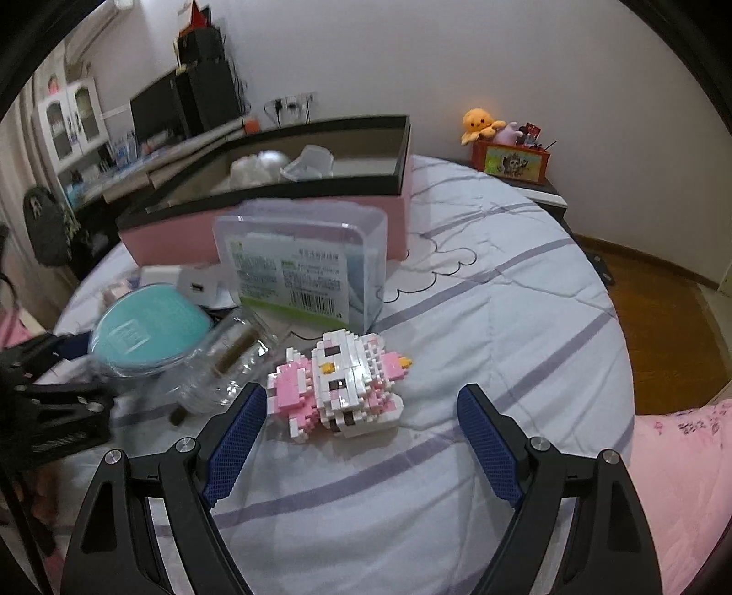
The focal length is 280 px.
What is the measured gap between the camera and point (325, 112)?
106.7 cm

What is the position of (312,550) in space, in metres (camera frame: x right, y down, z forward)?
(-0.017, 0.083, 0.072)

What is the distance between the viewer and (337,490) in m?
0.09

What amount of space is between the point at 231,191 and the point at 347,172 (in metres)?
0.17

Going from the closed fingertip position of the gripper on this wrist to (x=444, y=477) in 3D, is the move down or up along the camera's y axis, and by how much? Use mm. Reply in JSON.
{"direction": "down", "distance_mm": 23}

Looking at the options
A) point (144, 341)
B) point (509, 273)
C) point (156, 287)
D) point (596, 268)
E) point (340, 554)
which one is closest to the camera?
point (340, 554)

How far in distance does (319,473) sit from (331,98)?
1.39m

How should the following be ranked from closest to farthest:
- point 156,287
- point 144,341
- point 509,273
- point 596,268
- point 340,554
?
point 340,554, point 144,341, point 156,287, point 509,273, point 596,268

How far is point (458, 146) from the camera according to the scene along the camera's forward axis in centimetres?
107.1

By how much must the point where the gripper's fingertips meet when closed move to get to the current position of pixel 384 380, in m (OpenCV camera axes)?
(0.007, -0.013, -0.031)

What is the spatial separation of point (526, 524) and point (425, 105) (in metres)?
1.35

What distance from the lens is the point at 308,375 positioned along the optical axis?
4.13 inches

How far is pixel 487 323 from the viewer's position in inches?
5.14

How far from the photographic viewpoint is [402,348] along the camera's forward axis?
5.01 inches

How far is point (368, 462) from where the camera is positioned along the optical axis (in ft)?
0.31

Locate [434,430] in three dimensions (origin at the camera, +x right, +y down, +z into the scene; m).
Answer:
(0.029, 0.045, 0.100)

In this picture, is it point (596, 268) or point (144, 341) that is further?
point (596, 268)

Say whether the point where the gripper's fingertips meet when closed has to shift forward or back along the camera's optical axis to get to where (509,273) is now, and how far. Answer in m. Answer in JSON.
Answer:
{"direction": "forward", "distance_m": 0.023}

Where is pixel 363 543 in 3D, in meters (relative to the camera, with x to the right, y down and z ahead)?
(0.001, 0.079, 0.073)

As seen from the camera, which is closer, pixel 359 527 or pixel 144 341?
pixel 359 527

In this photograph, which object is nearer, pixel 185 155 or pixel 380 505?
pixel 380 505

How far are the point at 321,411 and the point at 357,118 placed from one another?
1.115ft

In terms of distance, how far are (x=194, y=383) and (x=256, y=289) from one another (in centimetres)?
5.7

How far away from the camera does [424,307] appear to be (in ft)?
0.47

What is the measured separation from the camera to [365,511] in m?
0.08

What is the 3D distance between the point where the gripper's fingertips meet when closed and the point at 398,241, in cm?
8.9

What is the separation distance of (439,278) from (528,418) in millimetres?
90
